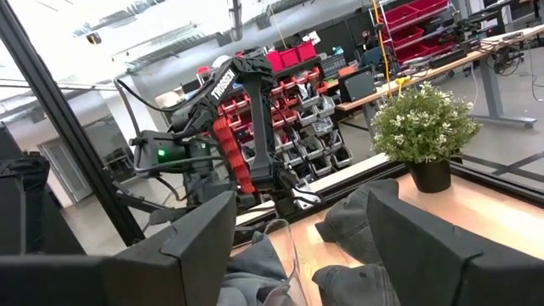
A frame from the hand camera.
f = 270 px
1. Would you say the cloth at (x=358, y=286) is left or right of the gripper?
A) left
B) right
B) right
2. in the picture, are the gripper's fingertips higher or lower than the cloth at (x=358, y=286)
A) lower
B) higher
B) higher
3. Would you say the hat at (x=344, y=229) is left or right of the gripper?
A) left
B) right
B) right
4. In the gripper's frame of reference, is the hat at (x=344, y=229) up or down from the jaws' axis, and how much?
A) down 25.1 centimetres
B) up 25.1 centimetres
A) down 25.1 centimetres
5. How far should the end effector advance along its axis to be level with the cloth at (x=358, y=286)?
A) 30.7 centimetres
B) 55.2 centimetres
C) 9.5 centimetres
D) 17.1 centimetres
D) 17.1 centimetres
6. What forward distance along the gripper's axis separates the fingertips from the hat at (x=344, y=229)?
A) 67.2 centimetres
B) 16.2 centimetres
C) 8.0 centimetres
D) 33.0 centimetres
D) 33.0 centimetres
